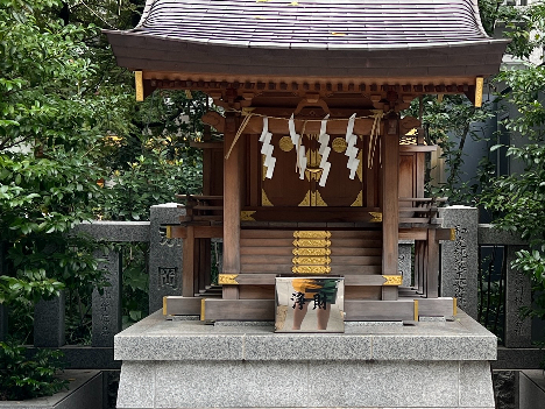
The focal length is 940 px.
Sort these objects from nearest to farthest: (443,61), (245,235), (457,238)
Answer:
1. (443,61)
2. (245,235)
3. (457,238)

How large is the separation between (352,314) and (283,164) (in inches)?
67.2

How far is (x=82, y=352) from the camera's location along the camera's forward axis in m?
10.8

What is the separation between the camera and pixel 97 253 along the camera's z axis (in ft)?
35.5

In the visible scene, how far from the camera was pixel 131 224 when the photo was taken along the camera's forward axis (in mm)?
10688

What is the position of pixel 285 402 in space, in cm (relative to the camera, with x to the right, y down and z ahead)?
(11, 165, 784)

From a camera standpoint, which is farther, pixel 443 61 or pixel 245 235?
pixel 245 235

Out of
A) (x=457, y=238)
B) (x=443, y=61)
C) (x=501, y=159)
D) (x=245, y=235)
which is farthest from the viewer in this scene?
(x=501, y=159)

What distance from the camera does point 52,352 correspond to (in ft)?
32.6

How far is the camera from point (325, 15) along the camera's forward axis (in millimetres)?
8964

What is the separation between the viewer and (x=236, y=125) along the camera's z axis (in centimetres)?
896

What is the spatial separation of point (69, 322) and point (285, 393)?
15.1 feet

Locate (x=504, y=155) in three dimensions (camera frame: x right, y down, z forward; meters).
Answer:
(4.17, -0.88, 16.80)

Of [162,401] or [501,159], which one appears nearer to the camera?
[162,401]

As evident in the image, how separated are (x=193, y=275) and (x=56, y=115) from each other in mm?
2103

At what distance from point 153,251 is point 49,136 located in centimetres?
216

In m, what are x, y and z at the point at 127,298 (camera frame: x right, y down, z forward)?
(-1.80, 1.18, 11.77)

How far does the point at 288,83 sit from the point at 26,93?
2523mm

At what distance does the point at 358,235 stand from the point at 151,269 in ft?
9.09

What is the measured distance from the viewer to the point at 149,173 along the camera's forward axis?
12.7 m

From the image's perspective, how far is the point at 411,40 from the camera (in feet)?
27.7

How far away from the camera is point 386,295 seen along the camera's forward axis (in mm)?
9008
